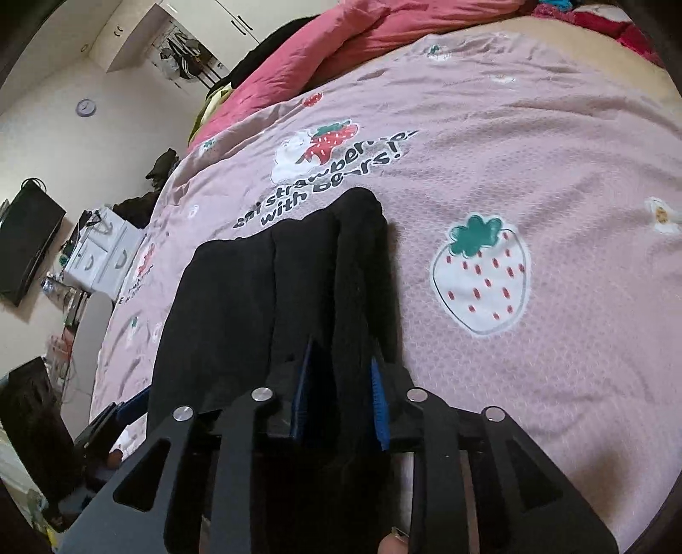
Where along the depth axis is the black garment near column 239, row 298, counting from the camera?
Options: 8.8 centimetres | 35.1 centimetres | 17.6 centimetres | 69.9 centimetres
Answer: 17.6 centimetres
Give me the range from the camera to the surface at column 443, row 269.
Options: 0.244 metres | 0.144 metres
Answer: 0.144 metres
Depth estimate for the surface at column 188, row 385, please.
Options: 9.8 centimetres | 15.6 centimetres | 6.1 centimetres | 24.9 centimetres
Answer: 15.6 centimetres
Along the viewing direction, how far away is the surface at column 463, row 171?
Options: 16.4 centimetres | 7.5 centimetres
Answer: 16.4 centimetres
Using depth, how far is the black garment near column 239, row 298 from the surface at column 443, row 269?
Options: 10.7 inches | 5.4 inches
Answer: 5.4 inches
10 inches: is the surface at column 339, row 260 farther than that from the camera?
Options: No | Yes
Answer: No
